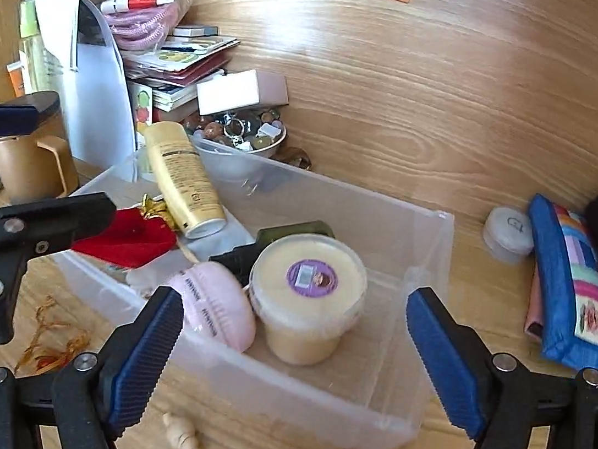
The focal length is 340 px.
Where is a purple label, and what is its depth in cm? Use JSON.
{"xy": [312, 277], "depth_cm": 19.1}
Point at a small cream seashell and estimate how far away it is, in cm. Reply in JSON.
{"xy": [180, 429], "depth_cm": 15.7}
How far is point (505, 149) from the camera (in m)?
0.305
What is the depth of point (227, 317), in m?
0.175
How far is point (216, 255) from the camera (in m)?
0.253
